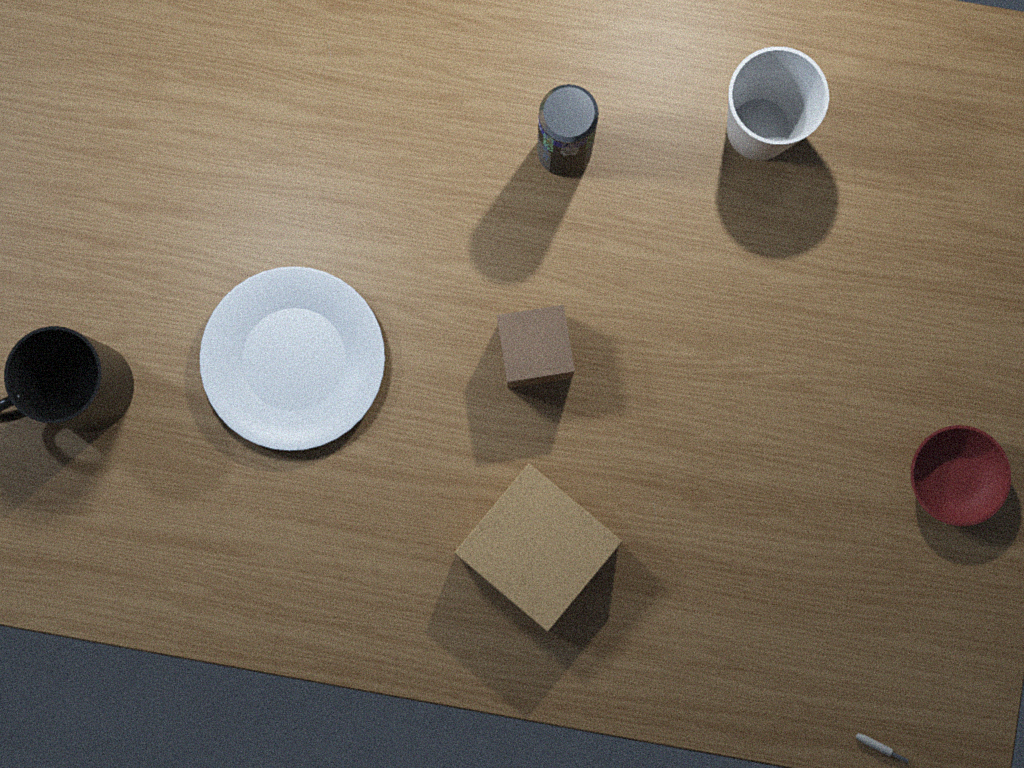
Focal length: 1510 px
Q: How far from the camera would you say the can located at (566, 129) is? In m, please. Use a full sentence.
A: In this image, the depth of the can located at (566, 129) is roughly 1.33 m.
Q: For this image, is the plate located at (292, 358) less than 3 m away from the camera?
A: yep
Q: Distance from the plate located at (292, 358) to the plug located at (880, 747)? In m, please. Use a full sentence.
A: The estimated distance from the plate located at (292, 358) to the plug located at (880, 747) is 0.66 m.
